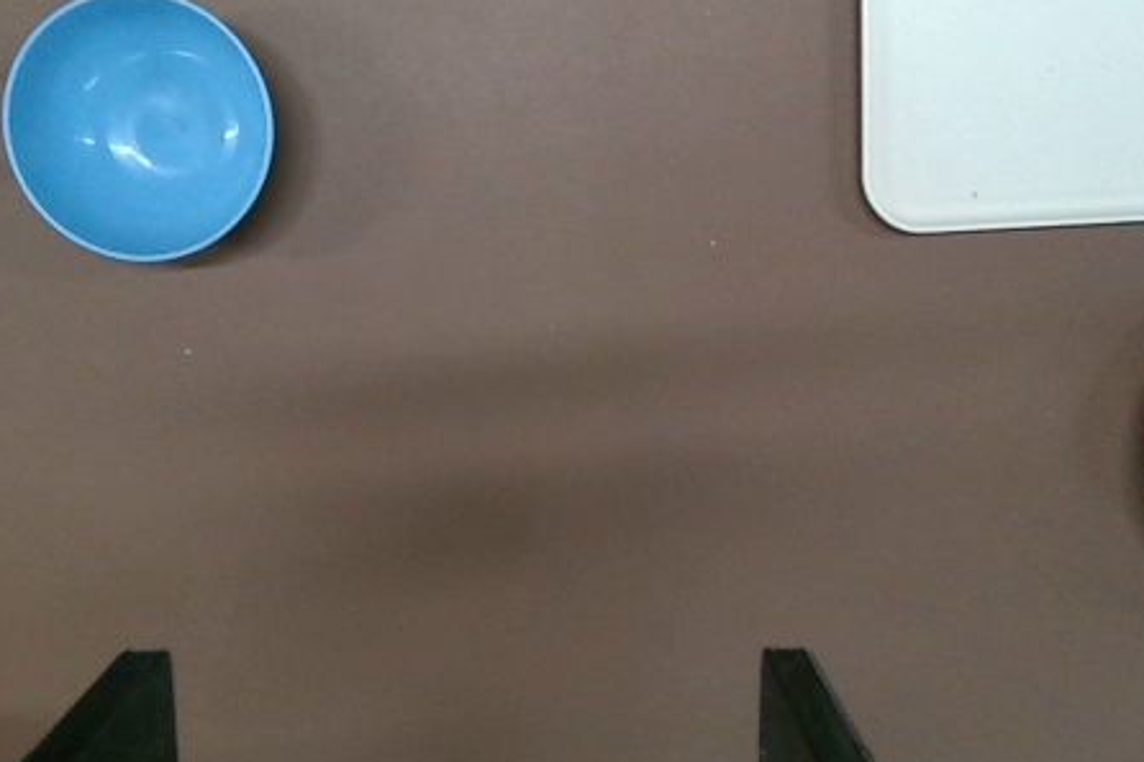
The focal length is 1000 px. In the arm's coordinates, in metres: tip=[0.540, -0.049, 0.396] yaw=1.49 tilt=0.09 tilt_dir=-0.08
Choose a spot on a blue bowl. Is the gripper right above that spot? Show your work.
Blue bowl: pixel (134, 103)
Spot straight below the gripper: (515, 279)
Gap right in the image ≈ -0.201 m
Gap up in the image ≈ 0.099 m
Image right, in the arm's axes = (cos(yaw), sin(yaw)) = (cos(1.49), sin(1.49)) = (0.081, 0.997)
Image up, in the arm's axes = (-sin(yaw), cos(yaw)) = (-0.997, 0.081)
Move = gap right × image right + gap up × image up = -0.201 × (0.081, 0.997) + 0.099 × (-0.997, 0.081) = (-0.115, -0.192) m
New position = tip + move = (0.540, -0.049) + (-0.115, -0.192) = (0.425, -0.241) m
Length of the move = √((-0.115)² + (-0.192)²) = 0.224 m
Lined up (within 0.02 m)? 0.224 ≥ 0.02, so no
